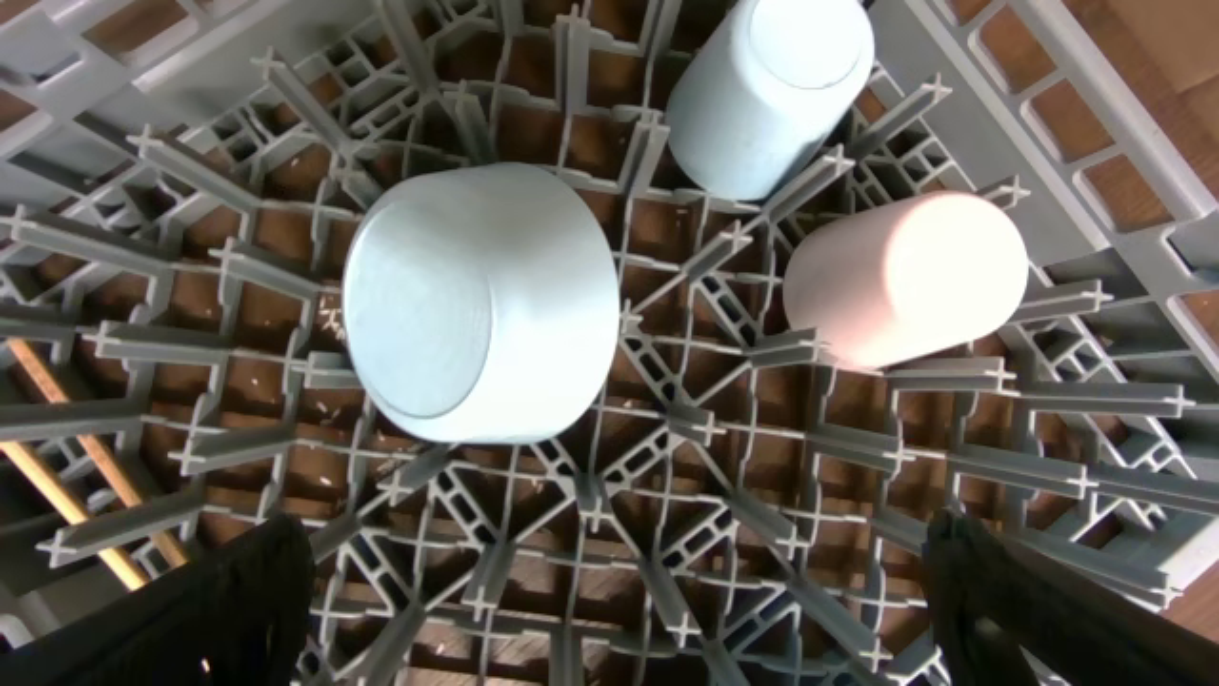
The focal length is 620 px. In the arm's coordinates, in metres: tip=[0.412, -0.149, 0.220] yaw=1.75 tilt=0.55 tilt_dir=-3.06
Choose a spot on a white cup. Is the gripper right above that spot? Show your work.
White cup: at (480, 279)
Where the gripper would land: (578, 460)
Offset right in the picture ≈ -0.036 m
Offset up in the picture ≈ 0.067 m
Picture right, in the arm's axes = (cos(yaw), sin(yaw)) = (cos(1.75), sin(1.75)) = (-0.178, 0.984)
Picture up, in the arm's axes = (-sin(yaw), cos(yaw)) = (-0.984, -0.178)
Move = offset right · picture right + offset up · picture up = -0.036 · (-0.178, 0.984) + 0.067 · (-0.984, -0.178) = (-0.060, -0.047) m
New position = tip + move = (0.412, -0.149) + (-0.060, -0.047) = (0.352, -0.196) m
Distance to move = √((-0.060)² + (-0.047)²) = 0.076 m
Lined up (within 0.02 m)? 0.076 ≥ 0.02, so no
